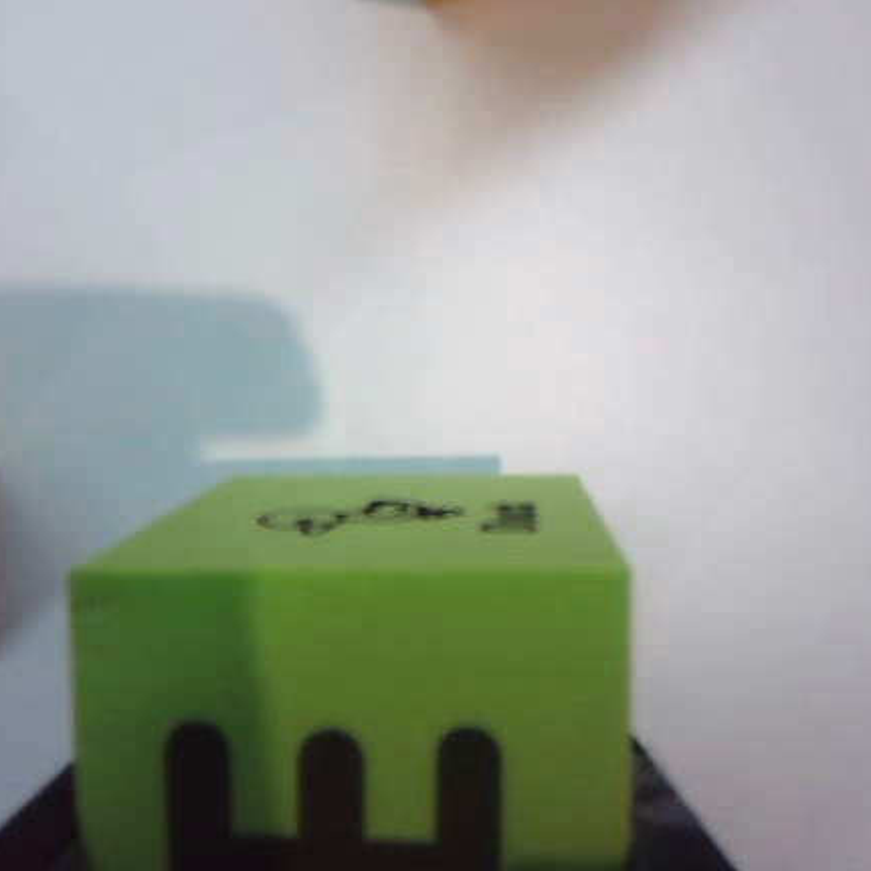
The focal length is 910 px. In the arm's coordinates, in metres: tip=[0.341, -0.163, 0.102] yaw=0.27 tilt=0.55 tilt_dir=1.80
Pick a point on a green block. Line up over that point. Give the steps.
Green block: pixel (395, 613)
Going straight down, the gripper lands at: (370, 755)
Offset right in the picture ≈ 0.003 m
Offset up in the picture ≈ 0.018 m
Picture right, in the arm's axes = (cos(yaw), sin(yaw)) = (cos(0.27), sin(0.27)) = (0.964, 0.267)
Picture up, in the arm's axes = (-sin(yaw), cos(yaw)) = (-0.267, 0.964)
Move = offset right × picture right + offset up × picture up = 0.003 × (0.964, 0.267) + 0.018 × (-0.267, 0.964) = (-0.002, 0.018) m
New position = tip + move = (0.341, -0.163) + (-0.002, 0.018) = (0.339, -0.145) m
Length of the move = √((-0.002)² + 0.018²) = 0.018 m
Lined up before the move (within 0.02 m)? 0.018 < 0.02, so yes
